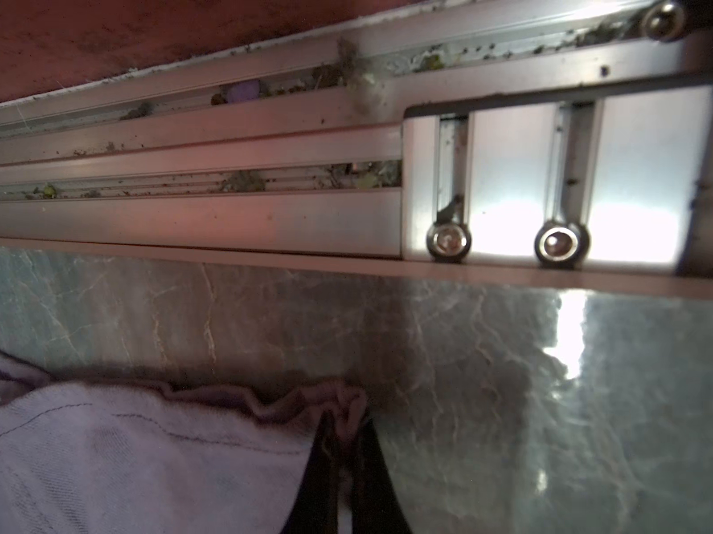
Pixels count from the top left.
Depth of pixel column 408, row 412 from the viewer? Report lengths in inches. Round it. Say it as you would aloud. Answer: four inches
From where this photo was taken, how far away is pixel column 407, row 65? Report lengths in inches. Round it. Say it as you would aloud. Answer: four inches
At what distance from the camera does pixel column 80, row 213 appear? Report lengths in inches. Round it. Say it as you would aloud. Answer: six inches
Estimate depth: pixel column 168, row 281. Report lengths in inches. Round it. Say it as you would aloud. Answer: four inches
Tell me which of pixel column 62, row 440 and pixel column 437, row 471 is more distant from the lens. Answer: pixel column 62, row 440
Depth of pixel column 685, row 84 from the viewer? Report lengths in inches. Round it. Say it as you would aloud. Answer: three inches
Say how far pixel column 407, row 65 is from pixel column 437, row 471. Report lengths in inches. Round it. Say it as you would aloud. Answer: five inches
